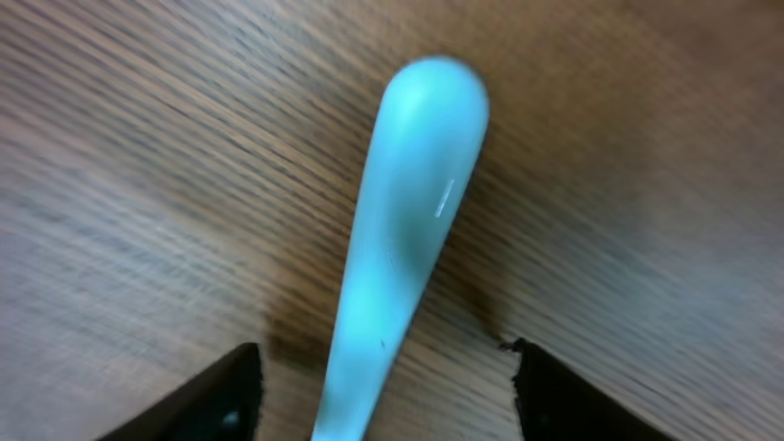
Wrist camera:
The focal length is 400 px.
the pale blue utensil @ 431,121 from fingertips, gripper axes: Right 1 cm, up 5 cm and forward 2 cm
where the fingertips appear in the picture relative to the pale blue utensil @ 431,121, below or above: Below
